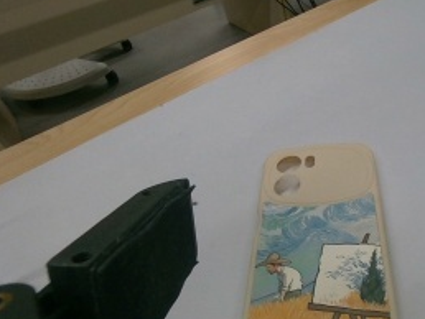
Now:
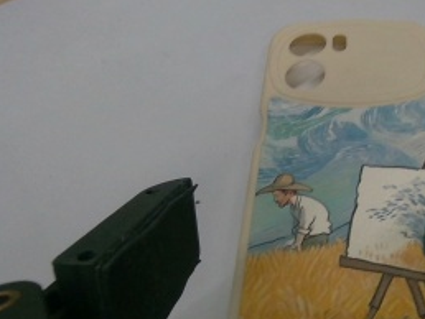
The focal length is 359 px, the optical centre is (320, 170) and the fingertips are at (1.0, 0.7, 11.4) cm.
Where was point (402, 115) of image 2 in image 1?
[350, 209]
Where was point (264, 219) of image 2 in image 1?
[260, 283]
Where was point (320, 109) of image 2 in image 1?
[296, 208]
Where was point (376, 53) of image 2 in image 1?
[334, 167]
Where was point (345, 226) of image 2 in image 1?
[311, 283]
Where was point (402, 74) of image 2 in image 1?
[351, 181]
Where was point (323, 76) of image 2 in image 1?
[299, 185]
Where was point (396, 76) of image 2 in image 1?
[346, 182]
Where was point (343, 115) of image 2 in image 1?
[311, 211]
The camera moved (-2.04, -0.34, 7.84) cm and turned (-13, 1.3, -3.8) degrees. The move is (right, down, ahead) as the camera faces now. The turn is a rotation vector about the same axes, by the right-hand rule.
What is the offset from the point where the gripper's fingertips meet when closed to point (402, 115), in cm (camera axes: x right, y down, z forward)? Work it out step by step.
Match in image 1: (350, 209)
Lens distortion: small
Corrected for the turn = (350, 209) rotated by (13, -1.3, 3.8) degrees = (342, 129)
Parallax in x = 342 − 402 = -60 px
Pixels from centre = 342 − 320 = 22 px
Depth = (focal length × move right − pixels from centre × move ahead) ÷ parallax = (359 × (-2.04) − 22 × 7.84) ÷ (-60) = (-732.36 − 172.48) ÷ (-60) = -904.84 ÷ (-60) = 15.1 cm
Right of the camera = (x − centre x) × depth ÷ focal length = (402 − 320) × 15.1 ÷ 359 = 3.4 cm
Down from the camera = (y − centre y) × depth ÷ focal length = (115 − 170) × 15.1 ÷ 359 = -2.3 cm
From the fingertips = (right, down, depth) − fingertips = (3.4, -2.3, 15.1) − (1.0, 0.7, 11.4) = (2.4, -3.0, 3.7) cm
Is that point where the fingertips would close? no
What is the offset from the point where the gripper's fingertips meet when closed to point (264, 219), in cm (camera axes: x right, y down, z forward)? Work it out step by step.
Match in image 1: (260, 283)
Lens distortion: small
Corrected for the turn = (260, 283) rotated by (13, -1.3, 3.8) degrees = (250, 194)
Parallax in y = 194 − 219 = -25 px
Pixels from centre = 194 − 170 = 24 px
Depth = (focal length × move down − pixels from centre × move ahead) ÷ parallax = (359 × (-0.34) − 24 × 7.84) ÷ (-25) = (-122.06 − 188.16) ÷ (-25) = -310.22 ÷ (-25) = 12.4 cm
Right of the camera = (x − centre x) × depth ÷ focal length = (264 − 320) × 12.4 ÷ 359 = -1.9 cm
Down from the camera = (y − centre y) × depth ÷ focal length = (219 − 170) × 12.4 ÷ 359 = 1.7 cm
From the fingertips = (right, down, depth) − fingertips = (-1.9, 1.7, 12.4) − (1.0, 0.7, 11.4) = (-2.9, 1.0, 1.0) cm
Is that point where the fingertips would close? maybe
